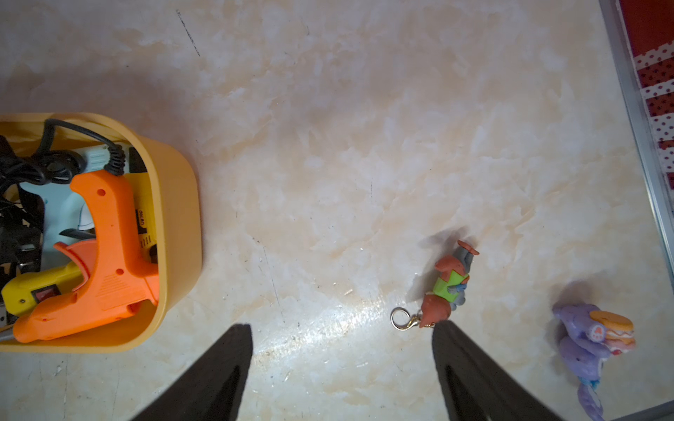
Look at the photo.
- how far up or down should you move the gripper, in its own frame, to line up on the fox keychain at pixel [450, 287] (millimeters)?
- Move 71mm down.
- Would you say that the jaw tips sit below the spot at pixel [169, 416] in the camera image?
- No.
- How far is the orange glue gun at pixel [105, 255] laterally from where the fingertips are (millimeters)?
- 177mm left, roughly.
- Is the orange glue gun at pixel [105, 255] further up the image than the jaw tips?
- Yes.
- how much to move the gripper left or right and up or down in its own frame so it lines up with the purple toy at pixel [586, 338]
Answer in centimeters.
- You'd move 22.2cm right and 10.5cm down.
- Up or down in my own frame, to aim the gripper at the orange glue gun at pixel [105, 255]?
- The gripper should go down.
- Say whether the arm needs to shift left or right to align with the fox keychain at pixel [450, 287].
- Right for the fox keychain at pixel [450, 287].
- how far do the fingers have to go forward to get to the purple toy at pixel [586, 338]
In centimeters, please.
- Roughly 7.9cm.
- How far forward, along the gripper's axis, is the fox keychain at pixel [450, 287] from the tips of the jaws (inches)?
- 4.0in in the pointing direction.
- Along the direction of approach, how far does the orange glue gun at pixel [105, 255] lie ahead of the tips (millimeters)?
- About 80mm, forward only.
